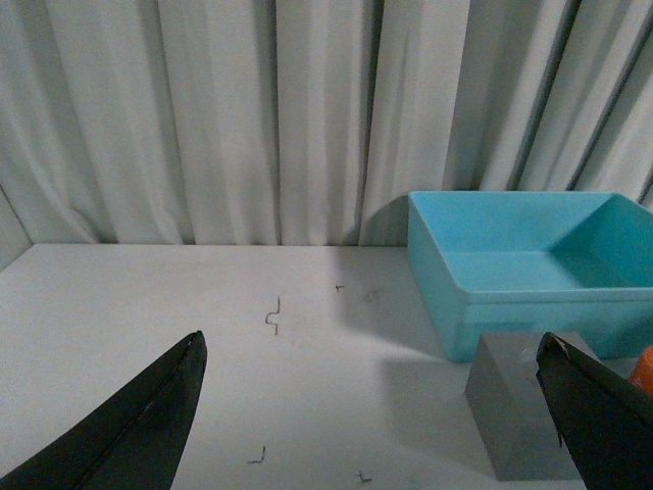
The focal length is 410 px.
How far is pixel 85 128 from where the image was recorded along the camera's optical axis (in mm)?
511

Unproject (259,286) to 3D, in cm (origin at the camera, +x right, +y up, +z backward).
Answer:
(-9.0, -4.8, -55.1)

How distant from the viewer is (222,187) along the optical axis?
22.45 inches

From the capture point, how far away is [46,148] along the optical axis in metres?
0.538

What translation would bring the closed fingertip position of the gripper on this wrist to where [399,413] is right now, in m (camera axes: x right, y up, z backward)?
(0.060, -0.133, -0.282)

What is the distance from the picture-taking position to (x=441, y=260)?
43.7cm

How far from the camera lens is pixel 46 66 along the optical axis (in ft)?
1.601

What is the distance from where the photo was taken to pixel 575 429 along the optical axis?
0.282ft

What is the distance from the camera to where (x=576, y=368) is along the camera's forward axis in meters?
0.085

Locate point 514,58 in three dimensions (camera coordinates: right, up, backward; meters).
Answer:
(0.232, 0.237, -0.497)

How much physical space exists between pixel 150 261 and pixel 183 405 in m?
0.555

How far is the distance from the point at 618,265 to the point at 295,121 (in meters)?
0.502

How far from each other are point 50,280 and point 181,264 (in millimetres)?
172

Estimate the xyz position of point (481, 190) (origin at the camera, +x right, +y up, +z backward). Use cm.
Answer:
(22.4, 8.8, -58.9)

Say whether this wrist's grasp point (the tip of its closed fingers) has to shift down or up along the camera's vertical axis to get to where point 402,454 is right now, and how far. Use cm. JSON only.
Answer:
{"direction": "down", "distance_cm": 15.4}

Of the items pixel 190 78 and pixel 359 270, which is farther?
pixel 359 270

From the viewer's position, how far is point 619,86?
1.713ft

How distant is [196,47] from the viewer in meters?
0.465

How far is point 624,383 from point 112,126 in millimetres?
576

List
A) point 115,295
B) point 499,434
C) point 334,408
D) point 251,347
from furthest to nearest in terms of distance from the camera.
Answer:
1. point 115,295
2. point 251,347
3. point 334,408
4. point 499,434

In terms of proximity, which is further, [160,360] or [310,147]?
[310,147]

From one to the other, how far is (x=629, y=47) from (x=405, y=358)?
0.455 metres

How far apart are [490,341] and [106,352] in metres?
0.396

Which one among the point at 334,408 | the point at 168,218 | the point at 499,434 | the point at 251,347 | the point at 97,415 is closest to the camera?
the point at 97,415

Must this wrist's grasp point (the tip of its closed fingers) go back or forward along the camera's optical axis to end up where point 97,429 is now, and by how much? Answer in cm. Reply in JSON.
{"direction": "back", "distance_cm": 3.4}

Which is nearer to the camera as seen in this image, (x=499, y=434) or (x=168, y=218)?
(x=499, y=434)

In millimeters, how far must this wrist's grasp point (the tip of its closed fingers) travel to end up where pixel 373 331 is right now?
388
